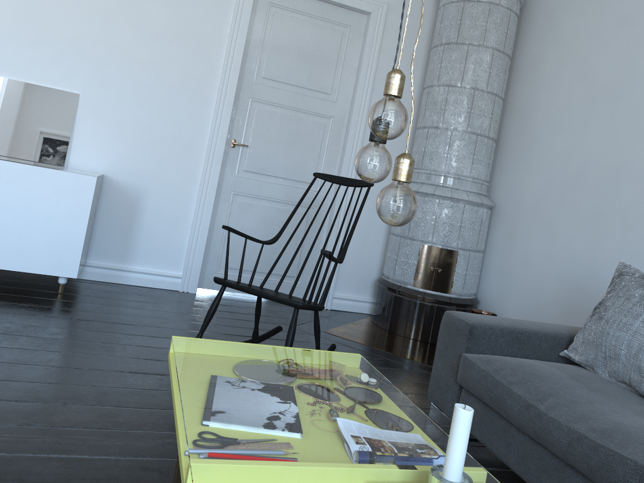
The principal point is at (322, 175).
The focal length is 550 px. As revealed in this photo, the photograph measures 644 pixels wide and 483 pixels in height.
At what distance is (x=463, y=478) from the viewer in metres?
0.98

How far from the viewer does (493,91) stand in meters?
4.01

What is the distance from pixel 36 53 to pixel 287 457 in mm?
7930

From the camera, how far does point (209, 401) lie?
8799 millimetres

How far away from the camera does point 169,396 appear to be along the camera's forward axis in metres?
2.16

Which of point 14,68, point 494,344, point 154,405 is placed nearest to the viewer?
point 154,405

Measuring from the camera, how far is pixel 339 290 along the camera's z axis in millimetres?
4377

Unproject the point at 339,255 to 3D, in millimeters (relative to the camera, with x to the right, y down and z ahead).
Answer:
(91, 419, 2918)

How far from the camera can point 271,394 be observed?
918 cm

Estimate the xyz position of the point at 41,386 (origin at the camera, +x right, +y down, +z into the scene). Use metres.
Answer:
(-1.03, 0.77, 2.03)

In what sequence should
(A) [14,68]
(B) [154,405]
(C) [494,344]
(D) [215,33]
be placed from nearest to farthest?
(B) [154,405]
(C) [494,344]
(A) [14,68]
(D) [215,33]

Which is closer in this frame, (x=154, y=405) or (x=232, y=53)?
(x=154, y=405)

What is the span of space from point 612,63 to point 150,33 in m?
3.02

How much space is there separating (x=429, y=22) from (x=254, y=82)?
1538 mm

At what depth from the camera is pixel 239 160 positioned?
416 centimetres

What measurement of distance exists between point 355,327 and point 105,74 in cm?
247

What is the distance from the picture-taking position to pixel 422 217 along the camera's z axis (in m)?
3.94

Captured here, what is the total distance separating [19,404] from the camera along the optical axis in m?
1.87

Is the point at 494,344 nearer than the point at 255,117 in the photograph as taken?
Yes

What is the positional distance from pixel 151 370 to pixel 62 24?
2489 mm

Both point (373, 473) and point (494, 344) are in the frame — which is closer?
point (494, 344)

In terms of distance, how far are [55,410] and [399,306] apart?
252 centimetres

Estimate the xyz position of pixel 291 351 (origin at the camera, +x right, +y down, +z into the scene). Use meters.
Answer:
(-0.50, 2.91, 9.16)
